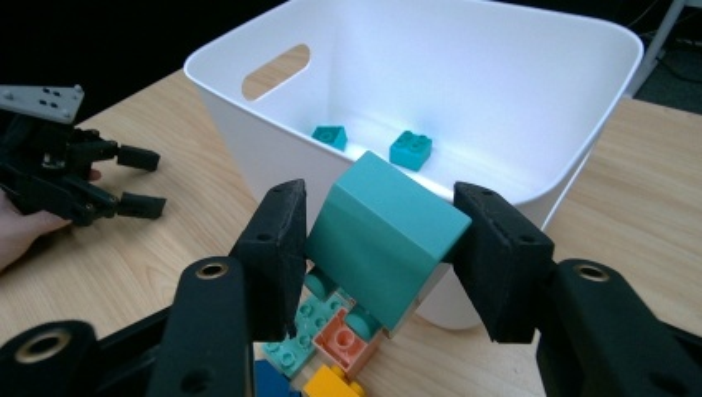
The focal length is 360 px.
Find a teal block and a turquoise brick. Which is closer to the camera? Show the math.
Teal block: at (388, 229), depth ~ 8.5 cm
Turquoise brick: at (330, 134), depth ~ 37.2 cm
Comparison: 8.5 < 37.2
Answer: teal block
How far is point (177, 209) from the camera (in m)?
0.371
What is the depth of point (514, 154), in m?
0.317
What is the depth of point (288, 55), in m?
0.558
